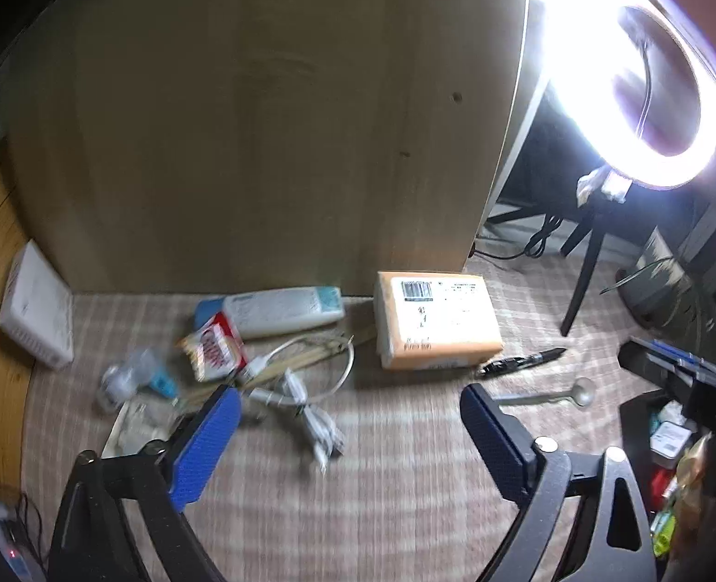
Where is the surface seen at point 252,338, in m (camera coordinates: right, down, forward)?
(-0.102, 0.045, 0.258)

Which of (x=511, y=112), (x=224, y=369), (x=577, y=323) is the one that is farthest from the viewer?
(x=577, y=323)

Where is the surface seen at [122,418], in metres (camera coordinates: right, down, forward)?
(-0.235, 0.124, 0.188)

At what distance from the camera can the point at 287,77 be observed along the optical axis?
139 mm

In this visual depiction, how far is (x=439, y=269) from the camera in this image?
278 mm

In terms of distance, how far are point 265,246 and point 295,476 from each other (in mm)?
197

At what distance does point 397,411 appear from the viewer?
0.770ft

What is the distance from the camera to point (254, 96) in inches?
5.67

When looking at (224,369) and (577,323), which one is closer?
(224,369)

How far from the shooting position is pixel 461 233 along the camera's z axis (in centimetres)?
24.6

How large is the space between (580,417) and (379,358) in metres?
0.26

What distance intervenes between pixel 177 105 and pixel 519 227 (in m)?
0.48

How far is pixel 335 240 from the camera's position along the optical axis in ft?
0.79

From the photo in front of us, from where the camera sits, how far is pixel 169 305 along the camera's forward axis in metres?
0.27

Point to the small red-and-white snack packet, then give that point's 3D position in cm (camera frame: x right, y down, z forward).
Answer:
(214, 348), at (-12.6, 5.0, 22.3)

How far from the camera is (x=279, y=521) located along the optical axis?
0.552 feet

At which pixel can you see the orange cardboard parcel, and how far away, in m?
(435, 327), 0.236 m

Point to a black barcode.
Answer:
(418,290)

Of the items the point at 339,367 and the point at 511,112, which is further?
the point at 339,367

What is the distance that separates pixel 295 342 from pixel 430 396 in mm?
138
